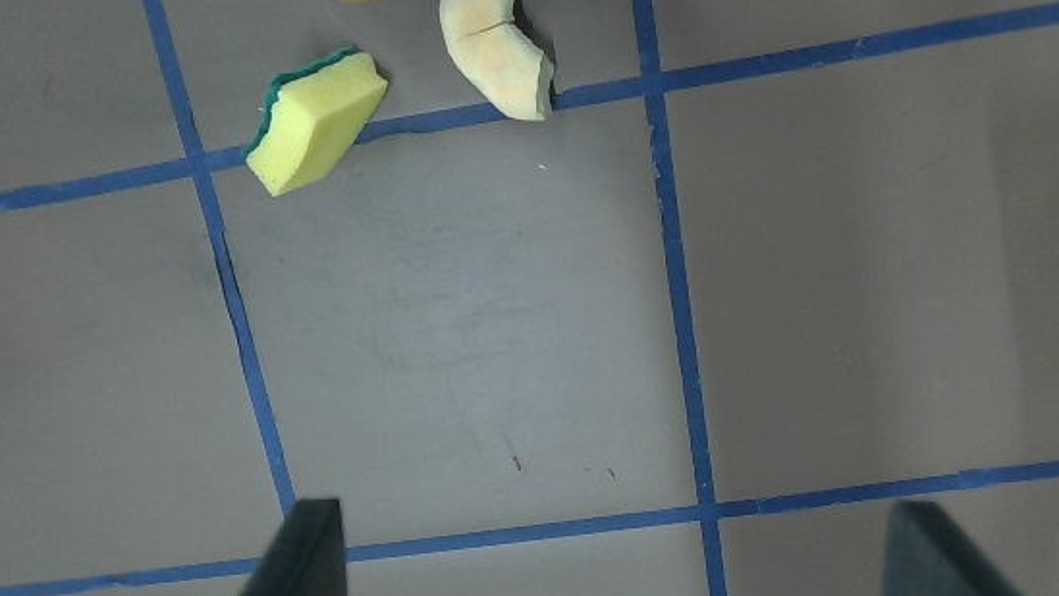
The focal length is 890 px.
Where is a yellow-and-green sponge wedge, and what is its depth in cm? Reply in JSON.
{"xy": [317, 105], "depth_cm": 40.6}
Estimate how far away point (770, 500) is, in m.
0.480
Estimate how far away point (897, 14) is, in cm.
42.6
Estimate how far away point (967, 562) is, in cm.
11.7
